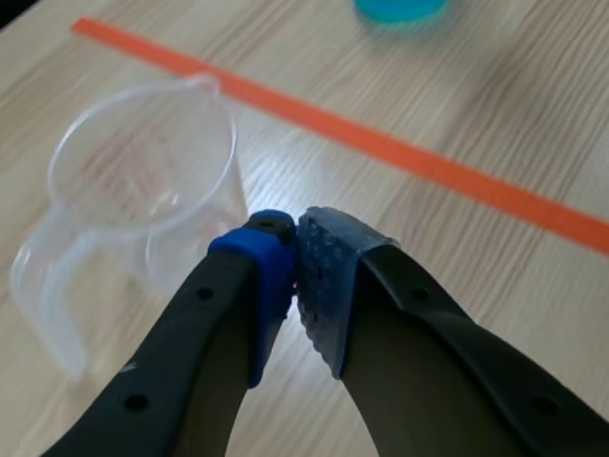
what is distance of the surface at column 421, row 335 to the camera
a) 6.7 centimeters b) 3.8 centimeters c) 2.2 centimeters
a
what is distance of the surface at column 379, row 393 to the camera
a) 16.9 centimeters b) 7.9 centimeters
b
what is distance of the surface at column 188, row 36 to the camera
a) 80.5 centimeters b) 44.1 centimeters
b
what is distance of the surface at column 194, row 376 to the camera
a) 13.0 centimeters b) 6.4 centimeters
b
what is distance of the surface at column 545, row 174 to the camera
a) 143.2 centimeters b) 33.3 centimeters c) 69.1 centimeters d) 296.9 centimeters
b
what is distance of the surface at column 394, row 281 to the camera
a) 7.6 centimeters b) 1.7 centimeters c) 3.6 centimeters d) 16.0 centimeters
a
